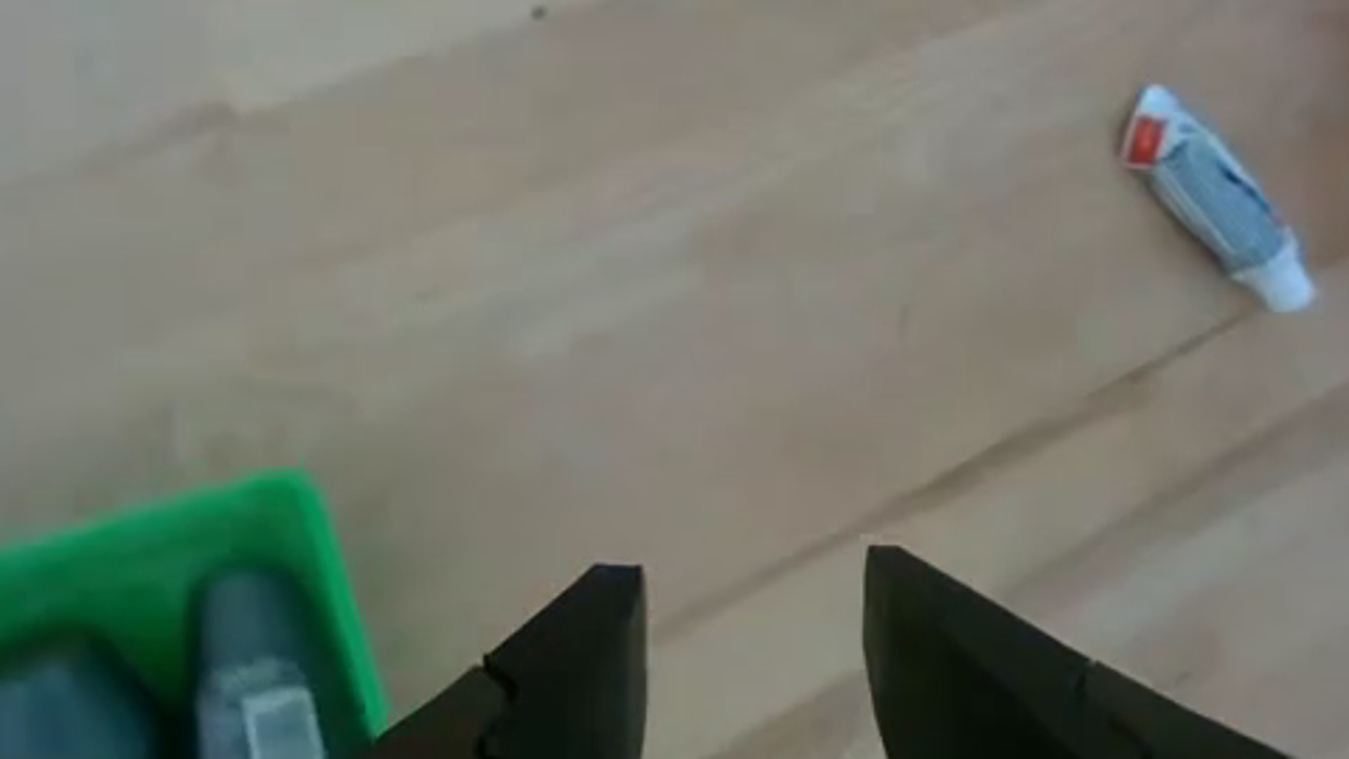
The small white tube width? In inches, please. Roughly 1.1 inches
Measure the small white tube for me, longest side. In inches, please. Roughly 3.9 inches
Work out how far the small white tube is from the camera's viewpoint. In inches, please. Roughly 13.0 inches
